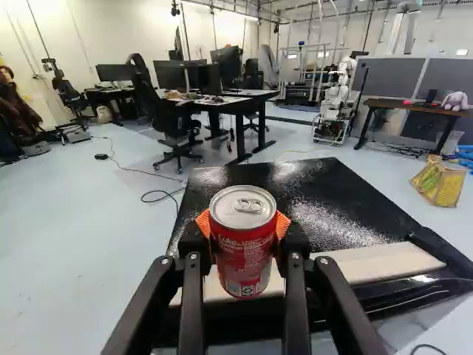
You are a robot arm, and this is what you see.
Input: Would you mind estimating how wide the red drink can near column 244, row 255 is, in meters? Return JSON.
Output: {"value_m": 0.045}
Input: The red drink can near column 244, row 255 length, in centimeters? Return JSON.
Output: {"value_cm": 11.2}
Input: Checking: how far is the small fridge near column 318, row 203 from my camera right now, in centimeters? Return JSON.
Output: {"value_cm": 39.0}
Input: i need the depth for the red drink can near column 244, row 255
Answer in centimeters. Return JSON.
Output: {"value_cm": 14.2}
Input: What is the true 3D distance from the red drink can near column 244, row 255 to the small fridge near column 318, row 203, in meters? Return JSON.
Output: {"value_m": 0.299}
